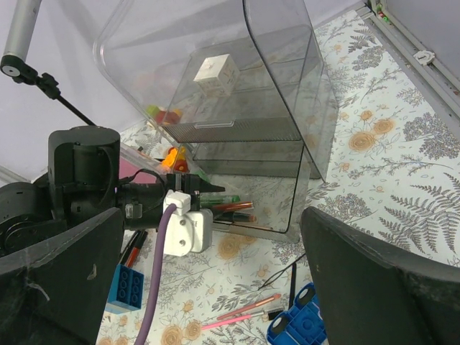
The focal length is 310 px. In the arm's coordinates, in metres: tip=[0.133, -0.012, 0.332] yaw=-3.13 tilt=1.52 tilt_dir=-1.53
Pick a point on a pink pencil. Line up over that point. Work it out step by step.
Pink pencil: pixel (260, 313)
Spot straight below the gripper: (348, 329)
Gap right in the image ~ -0.113 m
Gap up in the image ~ 0.031 m
Image right, in the arm's axes = (cos(yaw), sin(yaw)) = (cos(-3.13), sin(-3.13)) = (-1.000, -0.012)
Image up, in the arm's axes = (-sin(yaw), cos(yaw)) = (0.012, -1.000)
Move = gap right * image right + gap up * image up = -0.113 * (-1.000, -0.012) + 0.031 * (0.012, -1.000) = (0.113, -0.030) m
New position = tip + move = (0.133, -0.012) + (0.113, -0.030) = (0.246, -0.042) m
Distance to move = sqrt(0.113**2 + (-0.030)**2) = 0.117 m
Lined up to begin with (within 0.02 m)? 0.117 >= 0.02, so no
